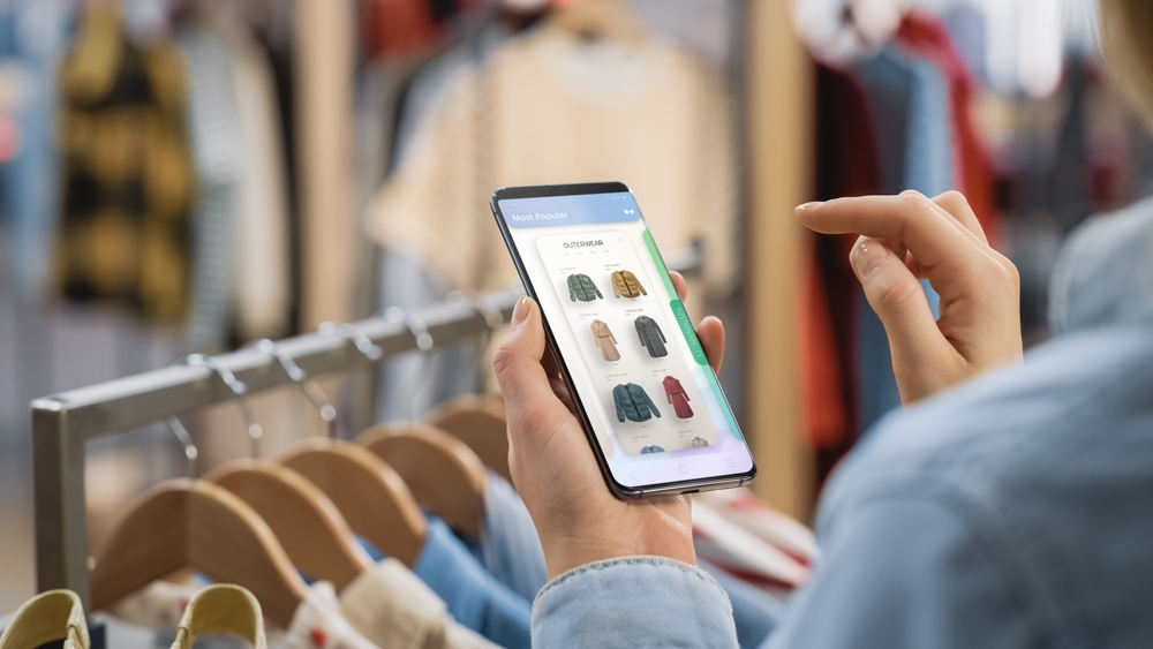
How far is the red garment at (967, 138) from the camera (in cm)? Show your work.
Opposite edges: (901, 17), (997, 246)
Actual size ≈ 22.1 cm
Apparent size = √((997 - 901)² + (246 - 17)²) = 248 px
Focal length ≈ 2180 px
Distance from the camera = focal length × actual size / apparent size = 2180 × 22.1 / 248 = 194.3 cm
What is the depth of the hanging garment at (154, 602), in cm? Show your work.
Opposite edges: (108, 610), (202, 589)
Actual size ≈ 4.3 cm
Apparent size = √((202 - 108)² + (610 - 589)²) = 96 px
Distance from the camera = focal length × actual size / apparent size = 2180 × 4.3 / 96 = 97.6 cm
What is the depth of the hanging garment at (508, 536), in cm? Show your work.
Opposite edges: (487, 472), (531, 600)
Actual size ≈ 6.6 cm
Apparent size = √((531 - 487)² + (600 - 472)²) = 135 px
Distance from the camera = focal length × actual size / apparent size = 2180 × 6.6 / 135 = 106.6 cm
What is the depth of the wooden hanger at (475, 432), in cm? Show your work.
Opposite edges: (426, 416), (512, 481)
Actual size ≈ 5.7 cm
Apparent size = √((512 - 426)² + (481 - 416)²) = 108 px
Distance from the camera = focal length × actual size / apparent size = 2180 × 5.7 / 108 = 115.1 cm
